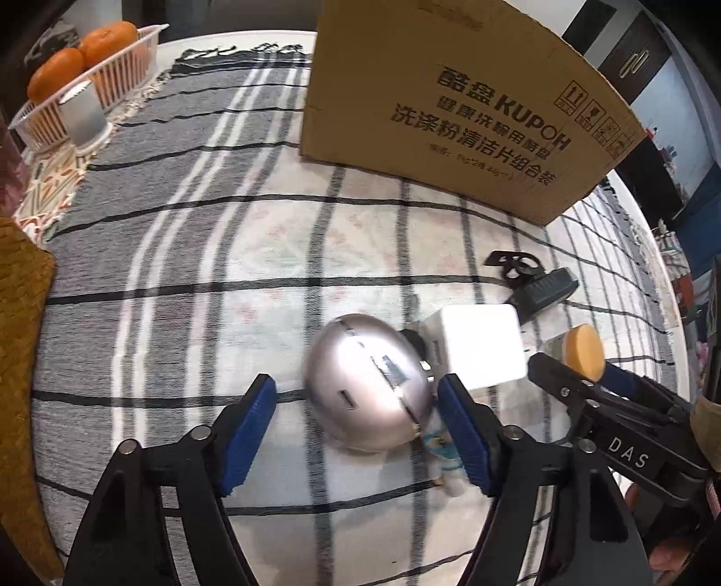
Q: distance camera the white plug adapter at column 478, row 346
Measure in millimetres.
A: roughly 129 mm
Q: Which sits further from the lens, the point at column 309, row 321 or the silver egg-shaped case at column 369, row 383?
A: the point at column 309, row 321
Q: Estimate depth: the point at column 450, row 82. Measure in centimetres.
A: roughly 10.5 cm
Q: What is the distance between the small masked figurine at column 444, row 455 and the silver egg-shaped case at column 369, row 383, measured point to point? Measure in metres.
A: roughly 0.056 m
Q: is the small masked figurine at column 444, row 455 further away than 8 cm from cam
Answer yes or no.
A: yes
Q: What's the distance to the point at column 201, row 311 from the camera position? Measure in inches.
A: roughly 4.9 in
